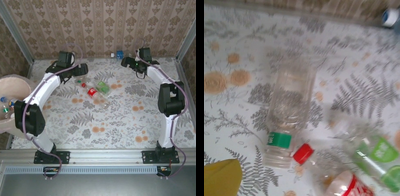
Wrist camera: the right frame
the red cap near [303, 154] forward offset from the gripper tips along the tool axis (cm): 11.6
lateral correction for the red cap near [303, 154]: left
